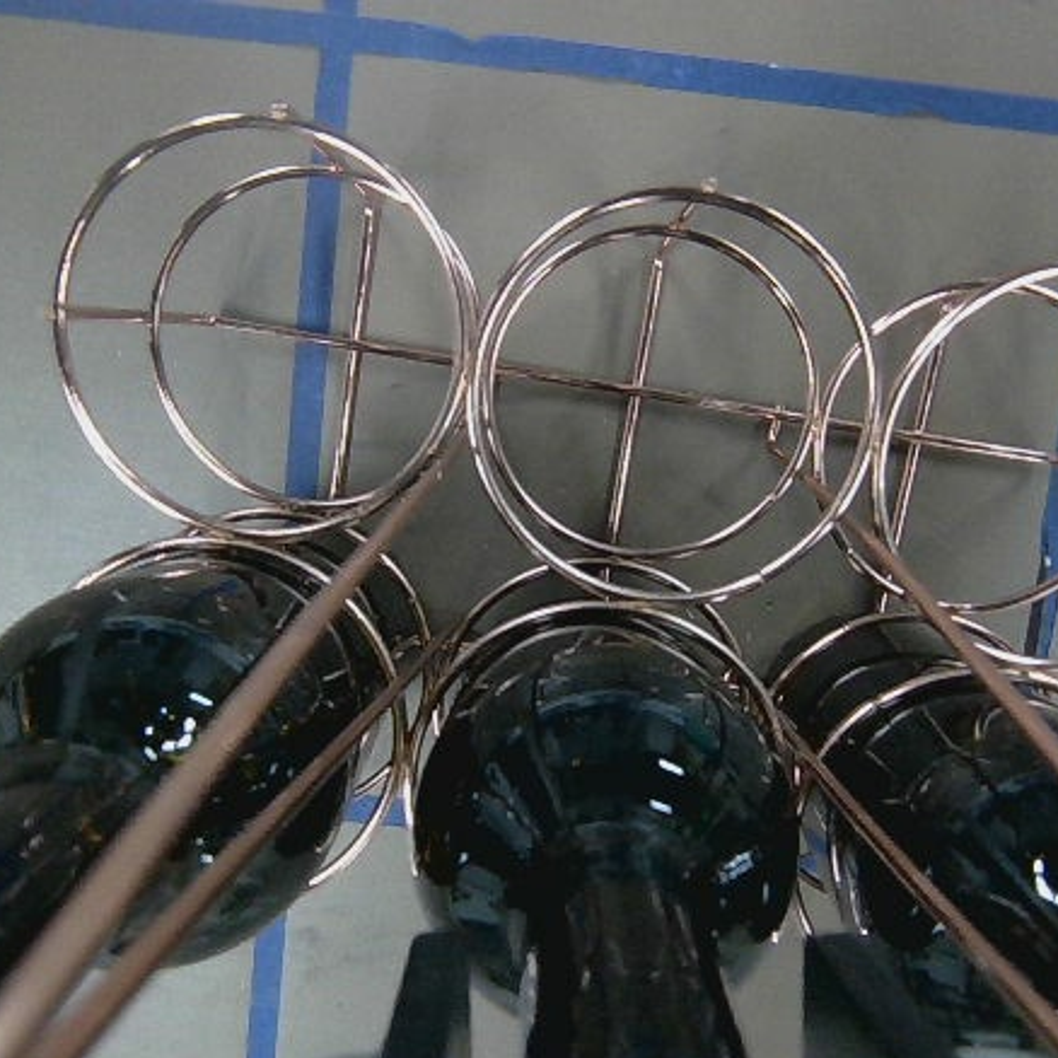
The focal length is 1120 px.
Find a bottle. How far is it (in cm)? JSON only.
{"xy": [607, 820], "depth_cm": 18.6}
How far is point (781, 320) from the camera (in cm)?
34.0
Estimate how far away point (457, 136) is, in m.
0.331
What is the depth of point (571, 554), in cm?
35.3
